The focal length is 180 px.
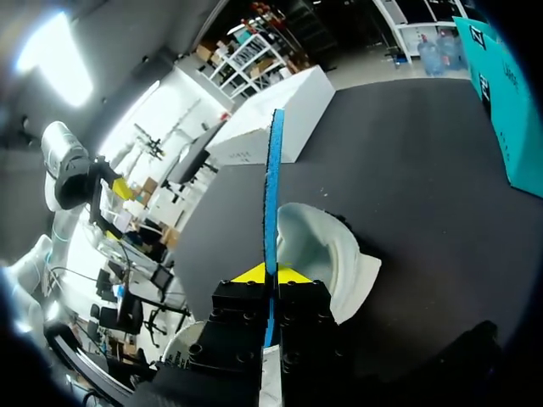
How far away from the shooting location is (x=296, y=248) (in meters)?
0.15

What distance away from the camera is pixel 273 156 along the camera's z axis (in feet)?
0.31

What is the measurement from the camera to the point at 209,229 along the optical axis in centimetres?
46.3

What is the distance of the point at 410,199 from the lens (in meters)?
0.17

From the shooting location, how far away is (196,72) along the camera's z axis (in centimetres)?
357.9

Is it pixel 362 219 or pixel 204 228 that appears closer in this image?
pixel 362 219

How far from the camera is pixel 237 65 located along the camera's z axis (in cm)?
299.4

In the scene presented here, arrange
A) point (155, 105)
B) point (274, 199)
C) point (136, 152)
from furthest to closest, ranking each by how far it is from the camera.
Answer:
point (155, 105) → point (136, 152) → point (274, 199)

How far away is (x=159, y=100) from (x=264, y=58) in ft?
9.05

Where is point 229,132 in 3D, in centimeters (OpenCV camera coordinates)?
(-12.4, -19.2, 47.9)

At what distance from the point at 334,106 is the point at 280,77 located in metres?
3.50

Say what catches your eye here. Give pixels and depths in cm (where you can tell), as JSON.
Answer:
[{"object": "insole", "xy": [271, 181], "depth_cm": 9.6}, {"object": "shoe", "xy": [327, 255]}]

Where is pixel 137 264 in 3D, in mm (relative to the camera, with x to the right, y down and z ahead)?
(-1526, 730, 1493)

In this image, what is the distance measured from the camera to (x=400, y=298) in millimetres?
126

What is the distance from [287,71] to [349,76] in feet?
3.90

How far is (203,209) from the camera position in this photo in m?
0.57

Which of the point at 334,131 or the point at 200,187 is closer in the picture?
the point at 334,131

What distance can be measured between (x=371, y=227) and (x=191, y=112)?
4.97 m
